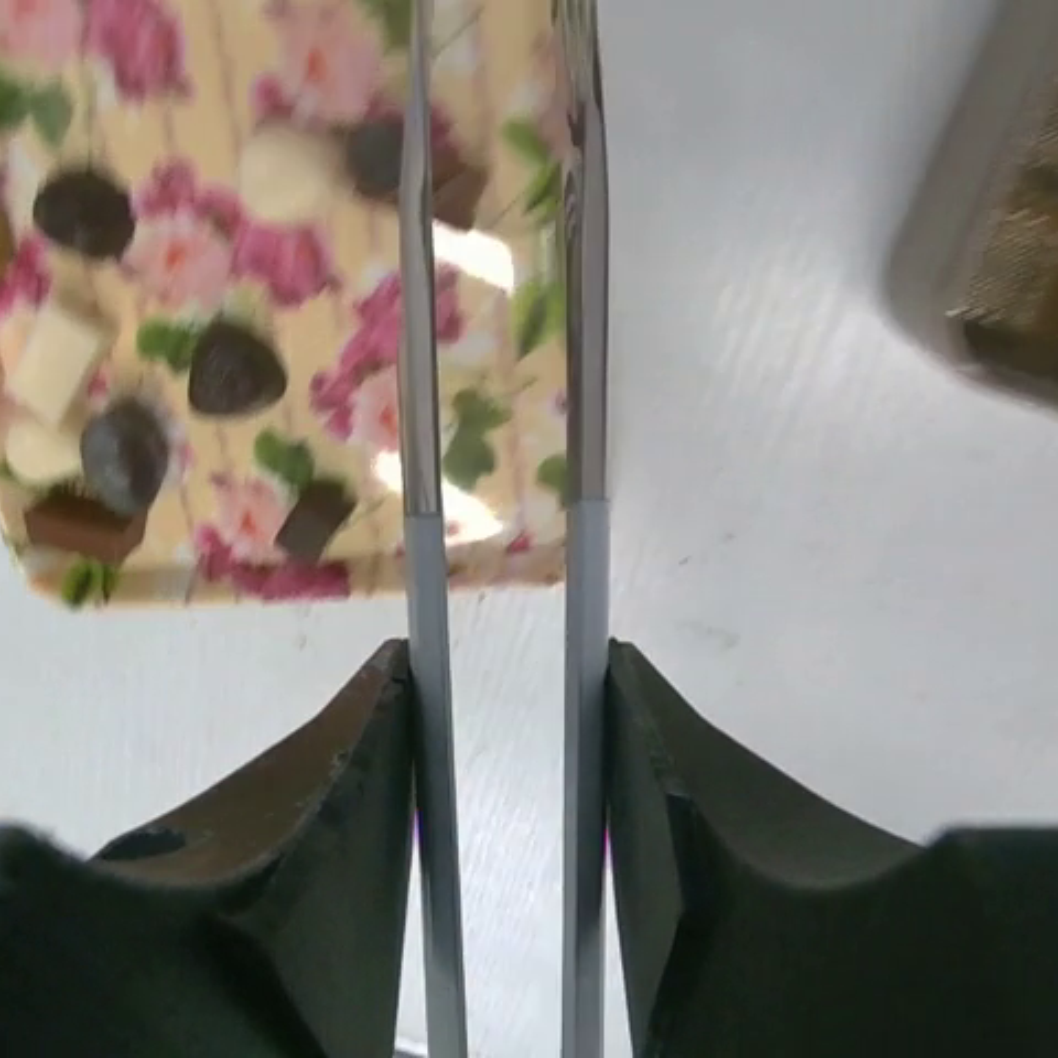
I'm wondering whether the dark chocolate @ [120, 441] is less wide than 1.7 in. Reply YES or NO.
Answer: YES.
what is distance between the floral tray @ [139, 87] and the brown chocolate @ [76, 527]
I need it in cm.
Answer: 14.2
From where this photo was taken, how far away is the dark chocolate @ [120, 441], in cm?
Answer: 30.7
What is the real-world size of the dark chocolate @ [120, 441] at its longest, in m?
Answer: 0.038
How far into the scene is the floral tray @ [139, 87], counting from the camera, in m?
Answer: 0.282
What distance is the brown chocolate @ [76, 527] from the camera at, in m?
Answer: 0.323
